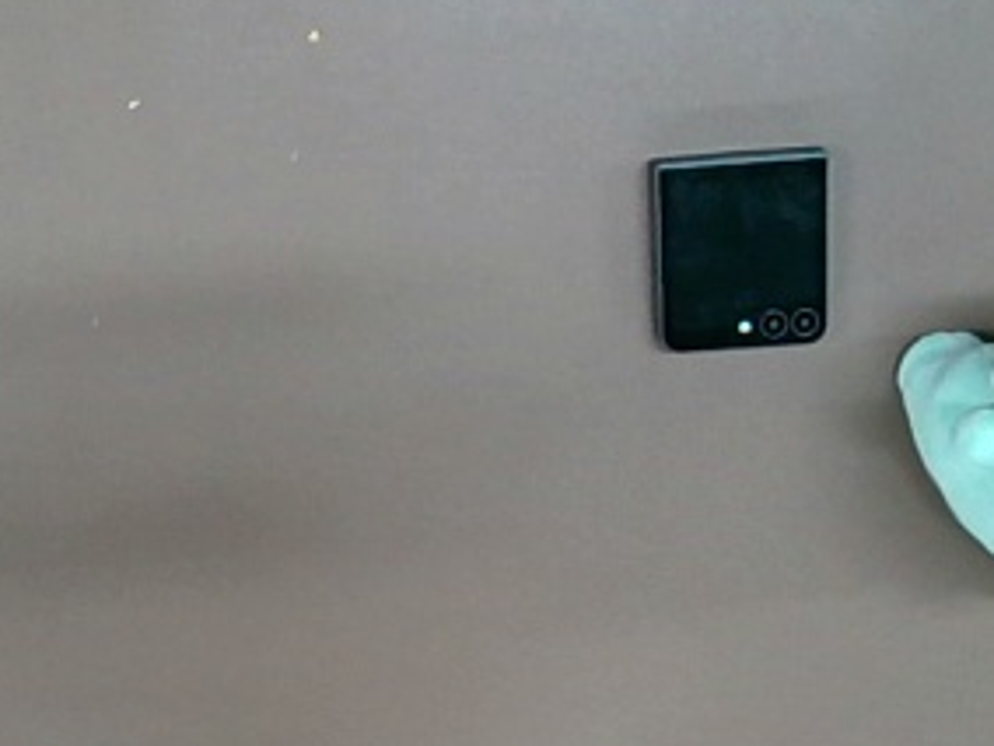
<question>Measured side to side, is the phone located at (740, 222) larger than 0.04 m? Return JSON.</question>
<answer>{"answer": true}</answer>
<question>Range to the phone located at (740, 222) (meters)? A rough figure will do. Return JSON.</question>
<answer>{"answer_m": 0.57}</answer>
